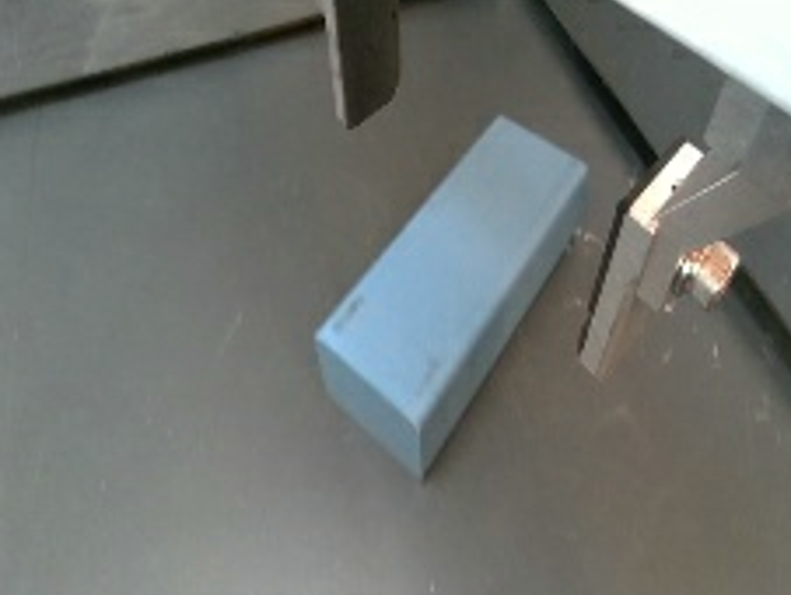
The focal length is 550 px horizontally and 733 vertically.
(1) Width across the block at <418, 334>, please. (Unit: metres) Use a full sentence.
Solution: The true width of the block at <418, 334> is 0.046 m.
